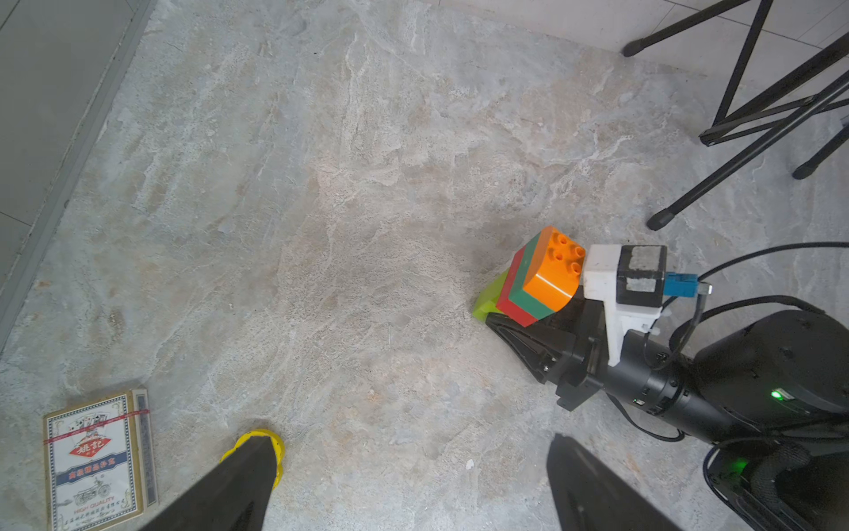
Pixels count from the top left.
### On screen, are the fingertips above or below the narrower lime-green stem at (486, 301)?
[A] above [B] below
[B] below

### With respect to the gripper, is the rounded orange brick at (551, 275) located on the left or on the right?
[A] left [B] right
[B] right

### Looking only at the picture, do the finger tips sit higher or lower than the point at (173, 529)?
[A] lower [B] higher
[B] higher

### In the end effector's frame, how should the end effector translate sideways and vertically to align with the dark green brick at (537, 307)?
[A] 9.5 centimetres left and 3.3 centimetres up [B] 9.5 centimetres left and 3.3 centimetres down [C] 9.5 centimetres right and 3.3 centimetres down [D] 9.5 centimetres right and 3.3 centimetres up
[C] 9.5 centimetres right and 3.3 centimetres down

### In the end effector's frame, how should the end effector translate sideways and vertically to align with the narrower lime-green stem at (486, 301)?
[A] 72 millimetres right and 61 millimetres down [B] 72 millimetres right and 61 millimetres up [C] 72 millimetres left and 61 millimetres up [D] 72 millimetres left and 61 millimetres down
[A] 72 millimetres right and 61 millimetres down

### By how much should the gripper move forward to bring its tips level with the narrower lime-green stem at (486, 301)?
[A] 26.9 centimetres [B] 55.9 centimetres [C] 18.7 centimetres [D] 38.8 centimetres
[C] 18.7 centimetres

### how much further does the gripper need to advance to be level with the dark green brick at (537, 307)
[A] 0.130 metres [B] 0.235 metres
[A] 0.130 metres

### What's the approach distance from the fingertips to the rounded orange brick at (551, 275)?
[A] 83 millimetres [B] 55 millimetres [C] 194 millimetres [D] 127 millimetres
[D] 127 millimetres

